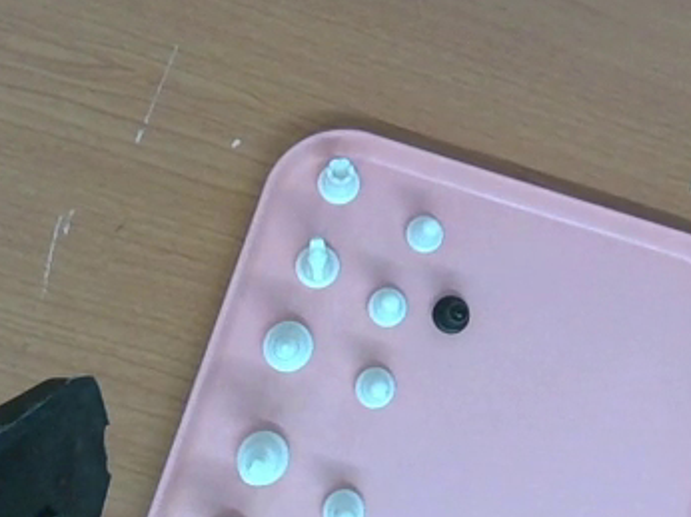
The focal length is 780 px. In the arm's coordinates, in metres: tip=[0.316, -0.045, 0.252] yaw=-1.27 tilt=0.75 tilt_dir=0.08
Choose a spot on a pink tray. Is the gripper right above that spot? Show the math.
Pink tray: at (542, 470)
Going straight down, the gripper lands at: (351, 398)
Offset right in the image ≈ 0.079 m
Offset up in the image ≈ -0.029 m
Image right, in the arm's axes = (cos(yaw), sin(yaw)) = (cos(-1.27), sin(-1.27)) = (0.296, -0.955)
Image up, in the arm's axes = (-sin(yaw), cos(yaw)) = (0.955, 0.296)
Move = offset right × image right + offset up × image up = 0.079 × (0.296, -0.955) + (-0.029) × (0.955, 0.296) = (-0.004, -0.084) m
Goal = tip + move = (0.316, -0.045) + (-0.004, -0.084) = (0.312, -0.129) m
Length of the move = √((-0.004)² + (-0.084)²) = 0.084 m
Lined up (within 0.02 m)? 0.084 ≥ 0.02, so no
